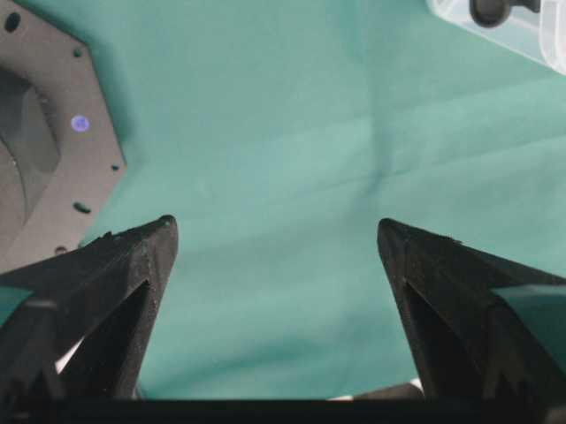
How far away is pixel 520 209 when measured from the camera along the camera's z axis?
0.47 meters

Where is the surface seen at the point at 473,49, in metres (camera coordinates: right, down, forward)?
(0.142, -0.113, 0.399)

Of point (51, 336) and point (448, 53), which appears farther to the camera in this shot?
point (448, 53)

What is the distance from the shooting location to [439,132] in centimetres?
42.5

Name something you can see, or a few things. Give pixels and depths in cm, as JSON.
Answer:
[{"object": "dark base plate", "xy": [44, 132], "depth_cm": 37.7}]

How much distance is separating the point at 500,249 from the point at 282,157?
0.21 m

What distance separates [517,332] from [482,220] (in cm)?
40.3

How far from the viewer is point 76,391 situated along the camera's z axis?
122 millimetres

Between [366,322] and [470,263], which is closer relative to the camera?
[470,263]

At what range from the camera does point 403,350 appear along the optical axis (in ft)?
1.72

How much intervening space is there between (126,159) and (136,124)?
28 millimetres

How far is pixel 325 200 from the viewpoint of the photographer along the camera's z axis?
439 mm

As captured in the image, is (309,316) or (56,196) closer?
(56,196)

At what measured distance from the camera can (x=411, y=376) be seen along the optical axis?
54.2 cm

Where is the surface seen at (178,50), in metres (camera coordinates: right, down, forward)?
(-0.063, -0.104, 0.371)

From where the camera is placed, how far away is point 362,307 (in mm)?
494

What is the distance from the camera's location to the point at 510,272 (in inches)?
4.33

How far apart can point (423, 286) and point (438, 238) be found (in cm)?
1.6
